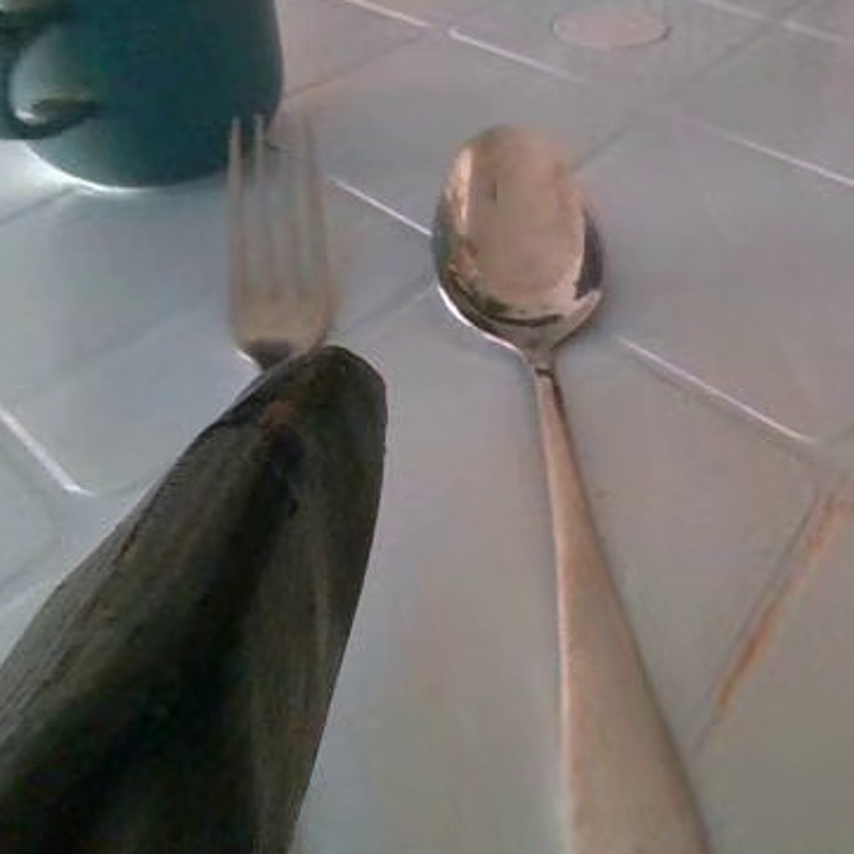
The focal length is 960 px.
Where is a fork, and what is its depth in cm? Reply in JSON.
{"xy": [277, 242], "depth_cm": 24.0}
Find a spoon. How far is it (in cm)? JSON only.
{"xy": [531, 289], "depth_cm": 21.6}
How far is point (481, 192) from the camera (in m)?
0.233
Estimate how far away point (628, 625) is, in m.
0.150
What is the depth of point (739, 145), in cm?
29.4
